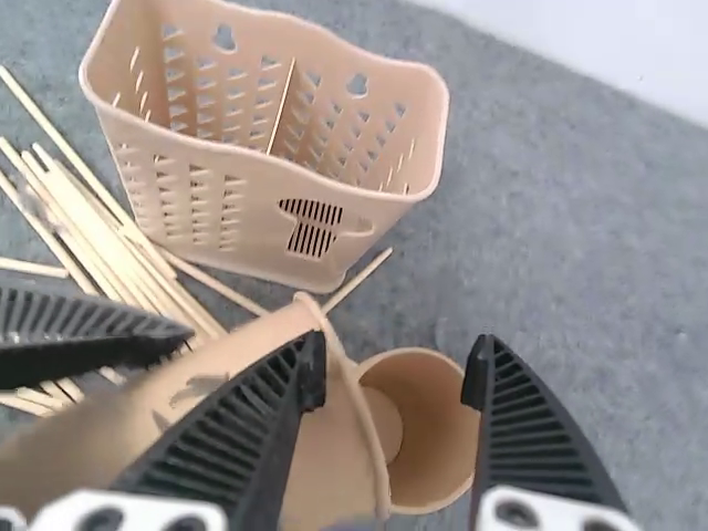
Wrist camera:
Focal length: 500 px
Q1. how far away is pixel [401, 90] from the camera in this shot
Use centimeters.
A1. 25.1

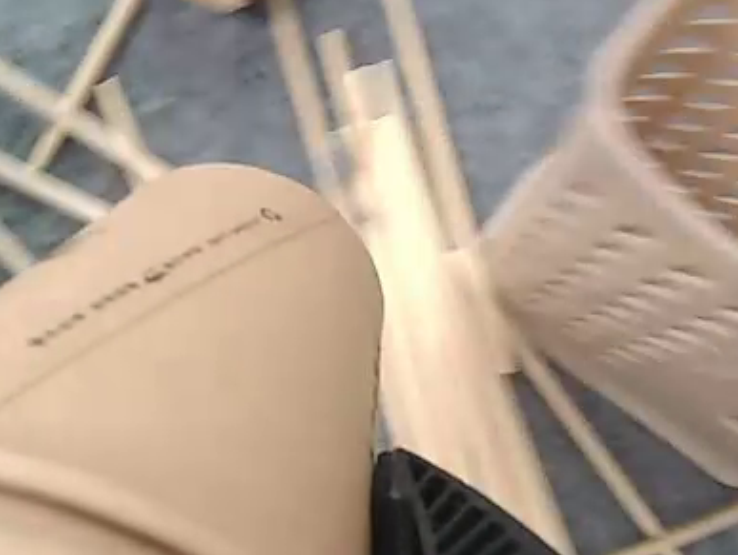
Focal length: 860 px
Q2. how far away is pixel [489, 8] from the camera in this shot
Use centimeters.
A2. 34.6

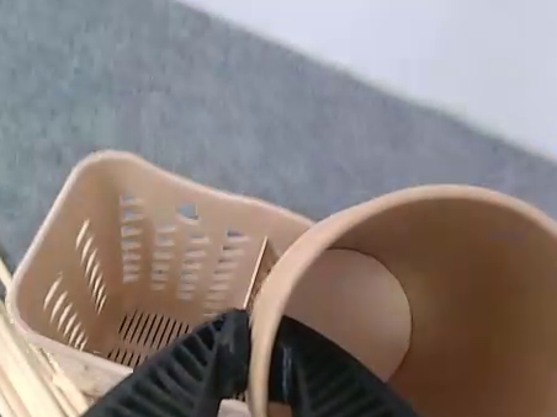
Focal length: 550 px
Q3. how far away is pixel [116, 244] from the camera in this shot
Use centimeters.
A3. 26.2

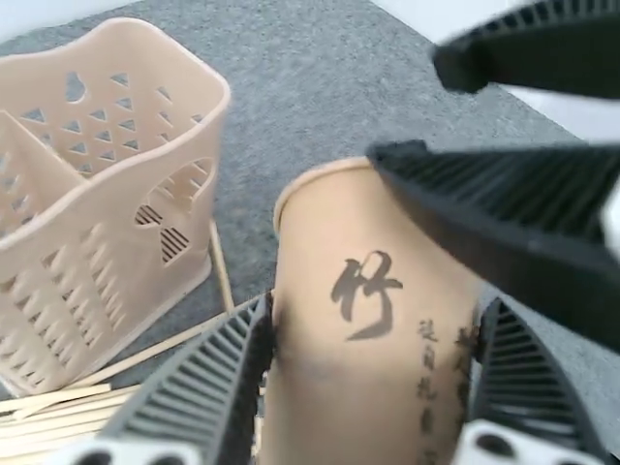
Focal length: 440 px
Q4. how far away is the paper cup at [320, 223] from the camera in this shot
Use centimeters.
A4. 11.7

